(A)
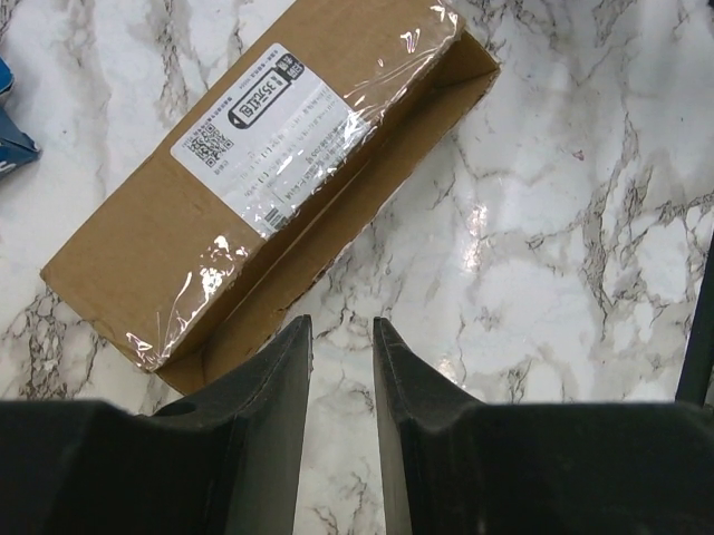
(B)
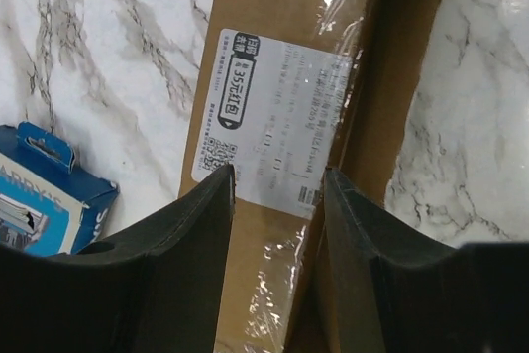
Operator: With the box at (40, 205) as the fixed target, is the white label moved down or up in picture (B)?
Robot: down
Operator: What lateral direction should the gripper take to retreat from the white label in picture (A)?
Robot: right
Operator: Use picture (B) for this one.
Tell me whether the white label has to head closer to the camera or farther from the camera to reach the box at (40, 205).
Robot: farther
